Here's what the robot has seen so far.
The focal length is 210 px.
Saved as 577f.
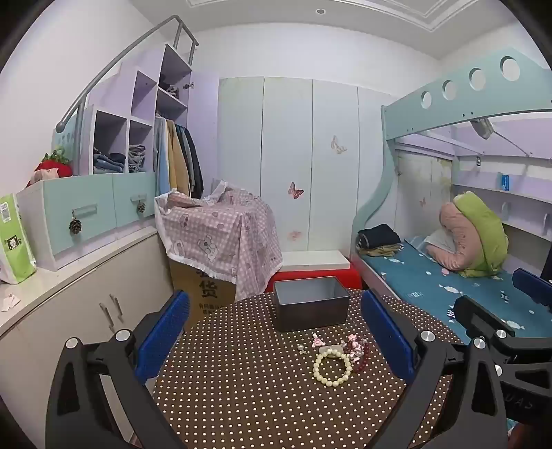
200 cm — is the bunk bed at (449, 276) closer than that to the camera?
Yes
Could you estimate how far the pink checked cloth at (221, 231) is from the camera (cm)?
94.6 cm
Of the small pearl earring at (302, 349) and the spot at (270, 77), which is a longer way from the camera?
The spot at (270, 77)
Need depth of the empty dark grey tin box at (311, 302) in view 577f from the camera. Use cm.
37.8 cm
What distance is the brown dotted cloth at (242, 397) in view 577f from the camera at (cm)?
23.4 cm
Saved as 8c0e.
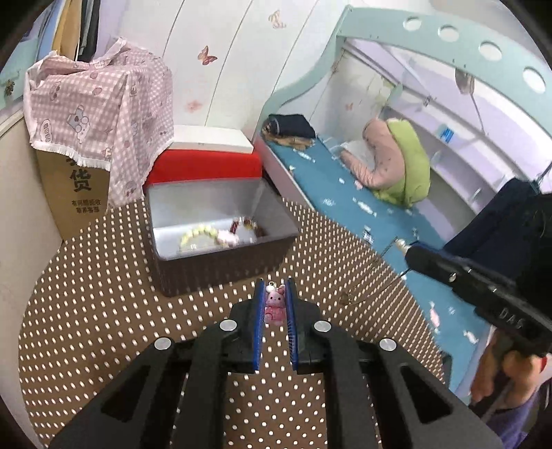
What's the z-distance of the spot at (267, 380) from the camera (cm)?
16.4 cm
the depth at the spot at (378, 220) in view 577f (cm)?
172.8 cm
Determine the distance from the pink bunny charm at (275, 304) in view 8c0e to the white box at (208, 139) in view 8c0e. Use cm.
128.0 cm
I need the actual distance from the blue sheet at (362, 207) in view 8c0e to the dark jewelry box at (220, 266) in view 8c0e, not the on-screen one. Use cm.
111.6 cm
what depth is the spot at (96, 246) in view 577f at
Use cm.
62.4 cm
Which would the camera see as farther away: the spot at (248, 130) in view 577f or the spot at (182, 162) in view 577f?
The spot at (248, 130) in view 577f
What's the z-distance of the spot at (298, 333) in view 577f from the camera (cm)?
38.3 cm
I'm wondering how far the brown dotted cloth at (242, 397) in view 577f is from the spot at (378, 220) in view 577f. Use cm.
179.7 cm
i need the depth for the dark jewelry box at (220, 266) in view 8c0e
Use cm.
19.0 cm
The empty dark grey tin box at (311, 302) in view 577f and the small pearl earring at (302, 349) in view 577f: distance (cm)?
8.9 cm
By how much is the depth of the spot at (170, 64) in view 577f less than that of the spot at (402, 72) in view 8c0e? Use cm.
22.7 cm
